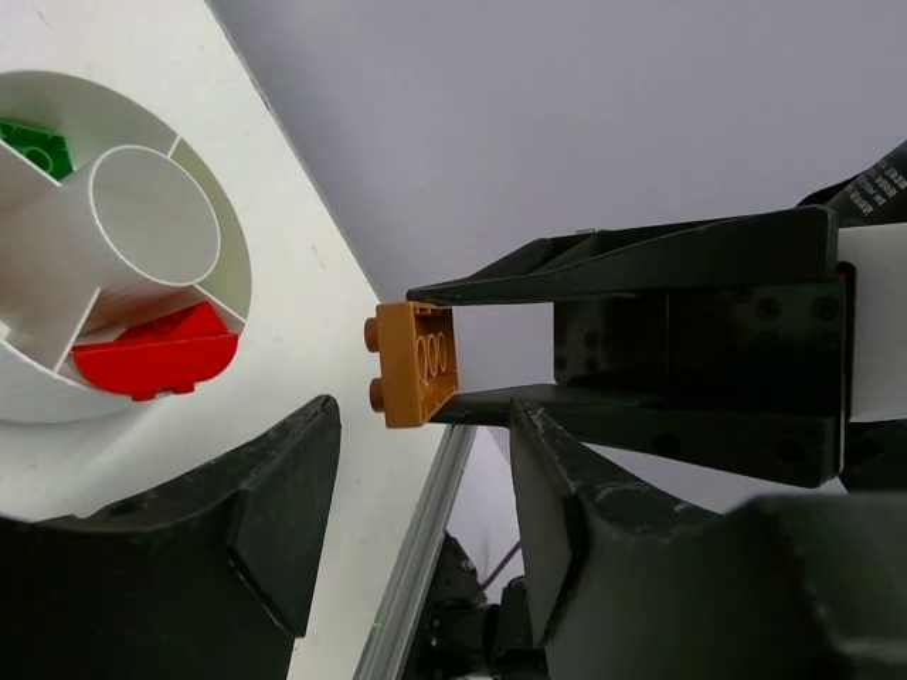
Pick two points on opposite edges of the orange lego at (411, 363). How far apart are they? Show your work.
Actual span ~ 3.2 cm
Edges: (407, 301), (417, 426)
Apparent span = sqrt((417 - 407)**2 + (426 - 301)**2) = 125 px
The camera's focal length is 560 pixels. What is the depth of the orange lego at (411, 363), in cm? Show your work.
Distance = focal length * actual span / apparent span = 560 * 3.2 / 125 = 14.3 cm
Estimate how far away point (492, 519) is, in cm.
71.5
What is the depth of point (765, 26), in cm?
44.2
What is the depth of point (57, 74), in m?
0.237
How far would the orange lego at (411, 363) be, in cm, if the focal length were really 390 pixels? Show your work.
Distance = focal length * actual span / apparent span = 390 * 3.2 / 125 = 10.0 cm
